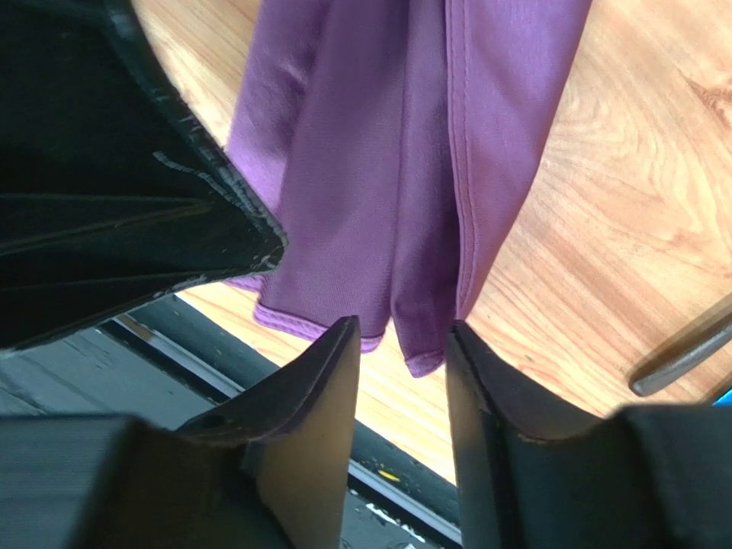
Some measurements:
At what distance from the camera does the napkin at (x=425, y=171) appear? 16.3 centimetres.
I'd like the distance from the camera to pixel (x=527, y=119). 16.1 centimetres.
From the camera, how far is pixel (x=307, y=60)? 17.6 centimetres.
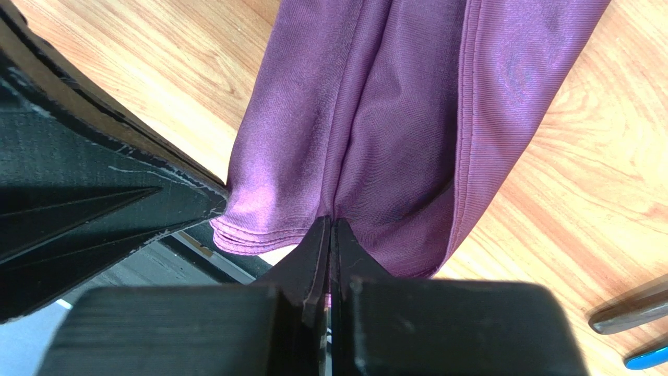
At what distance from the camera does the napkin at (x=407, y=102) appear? 13.3 centimetres.
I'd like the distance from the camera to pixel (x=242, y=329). 3.2 centimetres.
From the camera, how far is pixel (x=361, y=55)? 13.1 centimetres.
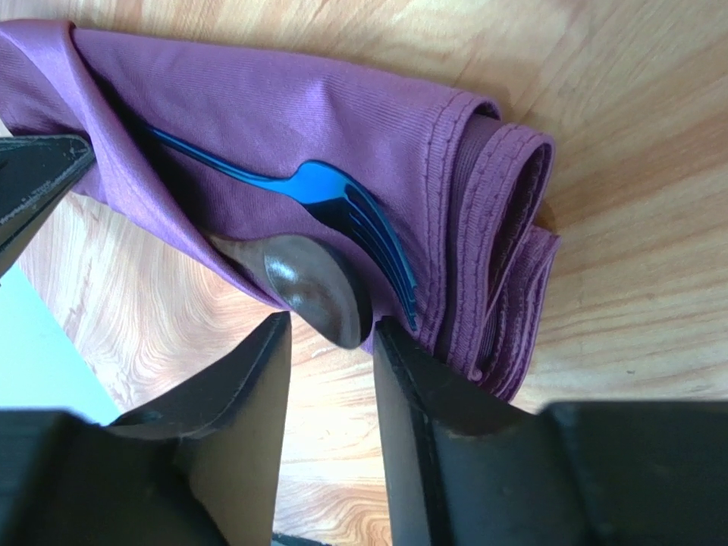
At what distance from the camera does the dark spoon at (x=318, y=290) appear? 14.0 centimetres.
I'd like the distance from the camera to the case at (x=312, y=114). 12.1 centimetres.
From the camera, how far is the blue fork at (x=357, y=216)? 12.8 centimetres.
